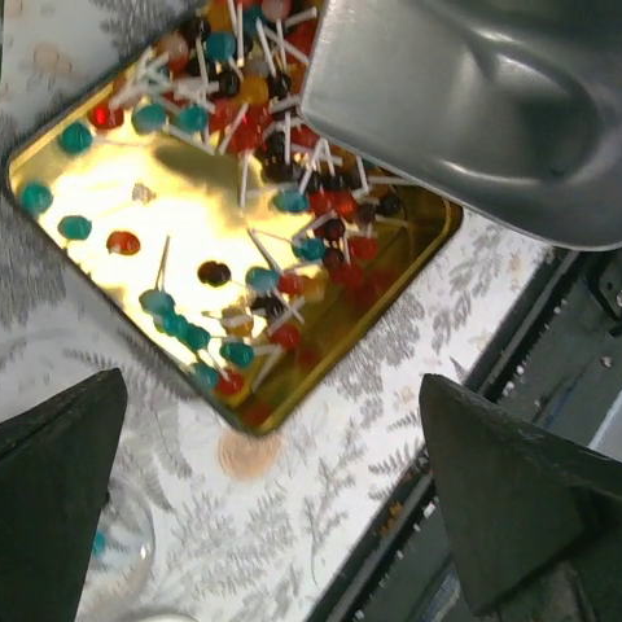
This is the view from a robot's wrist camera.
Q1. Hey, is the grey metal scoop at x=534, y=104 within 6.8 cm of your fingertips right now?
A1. no

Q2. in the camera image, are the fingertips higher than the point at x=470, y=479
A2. yes

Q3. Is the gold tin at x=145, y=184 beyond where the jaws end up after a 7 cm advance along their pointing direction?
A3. yes

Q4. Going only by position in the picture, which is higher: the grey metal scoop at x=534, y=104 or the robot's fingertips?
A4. the grey metal scoop at x=534, y=104

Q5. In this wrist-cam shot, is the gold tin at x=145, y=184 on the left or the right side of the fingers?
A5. left

